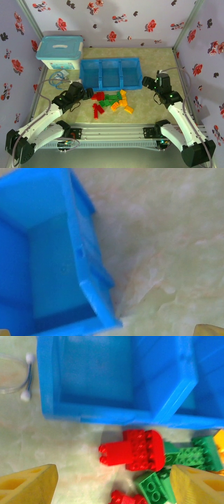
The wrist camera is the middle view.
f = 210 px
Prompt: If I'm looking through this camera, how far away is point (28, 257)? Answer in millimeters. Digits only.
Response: 359

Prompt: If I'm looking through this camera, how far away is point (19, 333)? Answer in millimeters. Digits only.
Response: 274

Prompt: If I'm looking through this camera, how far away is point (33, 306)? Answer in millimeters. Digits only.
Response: 323

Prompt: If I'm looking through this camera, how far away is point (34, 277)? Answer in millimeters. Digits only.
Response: 345

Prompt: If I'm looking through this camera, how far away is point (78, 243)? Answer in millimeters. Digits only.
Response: 212

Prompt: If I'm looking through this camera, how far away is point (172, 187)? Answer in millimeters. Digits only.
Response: 337

